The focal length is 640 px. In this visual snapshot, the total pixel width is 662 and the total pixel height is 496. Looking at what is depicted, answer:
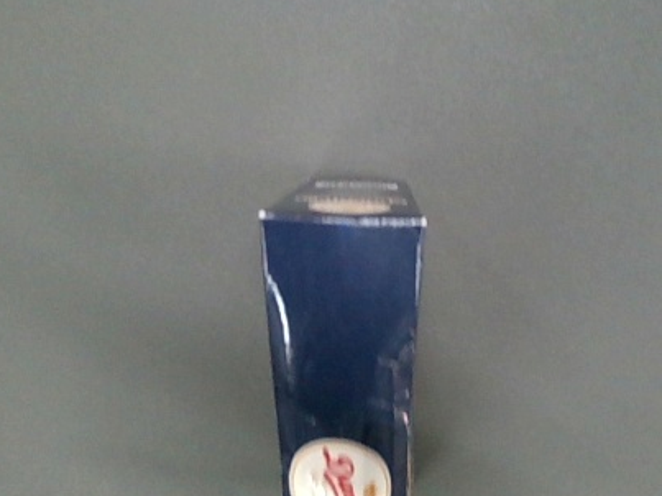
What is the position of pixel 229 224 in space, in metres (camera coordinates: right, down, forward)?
(-0.043, -0.010, 0.278)

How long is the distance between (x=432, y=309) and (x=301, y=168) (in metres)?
0.082

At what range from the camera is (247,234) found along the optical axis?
0.278 metres

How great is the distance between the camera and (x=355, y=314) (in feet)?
0.533

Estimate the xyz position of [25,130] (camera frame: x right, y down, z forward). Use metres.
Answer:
(-0.126, -0.048, 0.280)

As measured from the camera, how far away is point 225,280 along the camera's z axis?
0.282 meters

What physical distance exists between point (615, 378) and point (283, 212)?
18.9 cm

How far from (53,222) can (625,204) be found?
0.244m

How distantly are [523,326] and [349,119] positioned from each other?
11.5cm

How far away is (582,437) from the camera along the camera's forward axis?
278 millimetres

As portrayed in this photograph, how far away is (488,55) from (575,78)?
0.118 ft

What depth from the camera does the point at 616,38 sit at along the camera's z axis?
0.249 meters

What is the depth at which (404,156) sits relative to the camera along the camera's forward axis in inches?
10.42

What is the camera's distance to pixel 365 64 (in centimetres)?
26.0

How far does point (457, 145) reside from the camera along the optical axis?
0.262 metres

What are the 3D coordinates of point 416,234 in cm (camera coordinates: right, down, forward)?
(2.2, -0.3, 16.1)

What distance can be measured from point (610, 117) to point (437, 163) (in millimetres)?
72

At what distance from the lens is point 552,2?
249 millimetres
